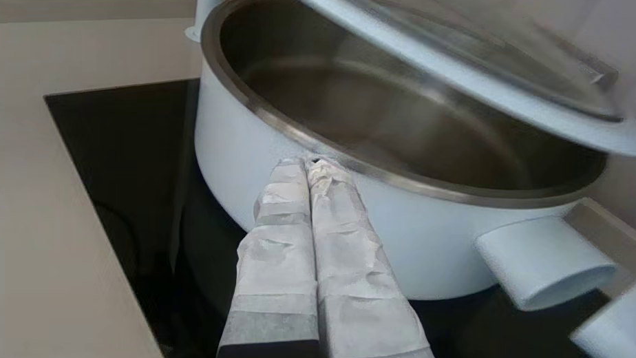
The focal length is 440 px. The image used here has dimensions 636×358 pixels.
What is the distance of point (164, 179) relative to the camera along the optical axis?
1.142 ft

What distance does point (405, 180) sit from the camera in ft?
0.826

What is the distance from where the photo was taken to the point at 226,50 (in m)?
0.394

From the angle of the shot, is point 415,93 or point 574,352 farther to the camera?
point 415,93

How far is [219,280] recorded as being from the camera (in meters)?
0.285

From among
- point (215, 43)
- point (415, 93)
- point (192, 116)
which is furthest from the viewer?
point (415, 93)

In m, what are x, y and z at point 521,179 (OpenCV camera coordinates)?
(0.176, 0.001, 0.406)

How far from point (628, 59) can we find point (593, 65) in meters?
0.027

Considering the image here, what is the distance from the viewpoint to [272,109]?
268 mm

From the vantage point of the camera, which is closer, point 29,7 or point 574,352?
point 574,352

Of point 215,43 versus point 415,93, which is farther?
point 415,93

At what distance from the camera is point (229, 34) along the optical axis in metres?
0.393

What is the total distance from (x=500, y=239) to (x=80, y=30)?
509mm

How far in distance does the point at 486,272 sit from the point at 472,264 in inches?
0.89

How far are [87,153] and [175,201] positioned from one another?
9.1cm

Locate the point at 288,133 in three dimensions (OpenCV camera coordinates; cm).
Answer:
(-1.8, -2.6, 25.9)

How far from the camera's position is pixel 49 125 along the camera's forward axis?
36.4 cm

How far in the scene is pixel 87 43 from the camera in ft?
1.605

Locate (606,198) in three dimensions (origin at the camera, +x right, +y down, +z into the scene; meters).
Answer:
(0.287, 0.020, 0.472)

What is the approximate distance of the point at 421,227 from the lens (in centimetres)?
27.1

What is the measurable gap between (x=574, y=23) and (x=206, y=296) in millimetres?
446

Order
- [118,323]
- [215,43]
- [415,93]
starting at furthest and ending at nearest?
[415,93]
[215,43]
[118,323]

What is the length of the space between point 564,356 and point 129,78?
456 millimetres
